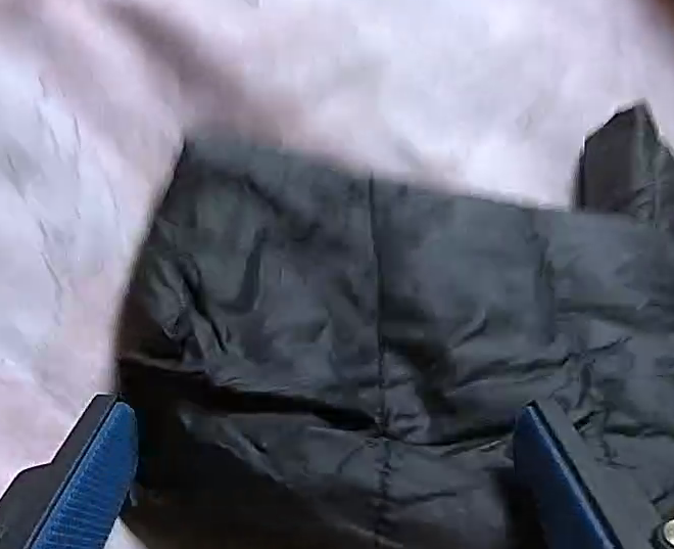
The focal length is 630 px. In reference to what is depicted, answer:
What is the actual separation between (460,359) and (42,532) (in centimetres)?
9.0

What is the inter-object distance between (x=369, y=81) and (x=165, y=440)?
0.458 feet

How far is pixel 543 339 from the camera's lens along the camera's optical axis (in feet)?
0.46

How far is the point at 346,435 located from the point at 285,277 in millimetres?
39

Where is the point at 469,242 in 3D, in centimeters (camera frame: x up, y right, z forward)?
(0.8, 3.3, 15.5)

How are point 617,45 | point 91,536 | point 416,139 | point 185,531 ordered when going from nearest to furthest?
1. point 91,536
2. point 185,531
3. point 416,139
4. point 617,45

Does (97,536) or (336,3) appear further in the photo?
(336,3)

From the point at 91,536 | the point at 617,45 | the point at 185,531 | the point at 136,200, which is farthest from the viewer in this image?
the point at 617,45

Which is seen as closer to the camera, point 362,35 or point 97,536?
point 97,536

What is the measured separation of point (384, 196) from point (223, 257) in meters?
0.04

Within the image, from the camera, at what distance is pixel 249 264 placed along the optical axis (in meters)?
0.14

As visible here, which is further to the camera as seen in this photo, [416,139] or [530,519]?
[416,139]

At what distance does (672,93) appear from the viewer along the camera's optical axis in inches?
15.48

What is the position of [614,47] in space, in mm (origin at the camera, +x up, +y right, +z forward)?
(145, 182, 362)

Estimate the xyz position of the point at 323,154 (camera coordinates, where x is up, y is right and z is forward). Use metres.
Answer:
(0.034, -0.004, 0.179)

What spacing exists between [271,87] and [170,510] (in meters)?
0.12

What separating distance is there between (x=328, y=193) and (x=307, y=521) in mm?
80

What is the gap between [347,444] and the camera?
0.370 feet

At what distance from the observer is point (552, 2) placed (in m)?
0.33

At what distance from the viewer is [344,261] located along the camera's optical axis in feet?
0.47

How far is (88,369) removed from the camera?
0.12 metres

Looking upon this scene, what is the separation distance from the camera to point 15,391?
106 millimetres

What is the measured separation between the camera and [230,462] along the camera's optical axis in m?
0.11
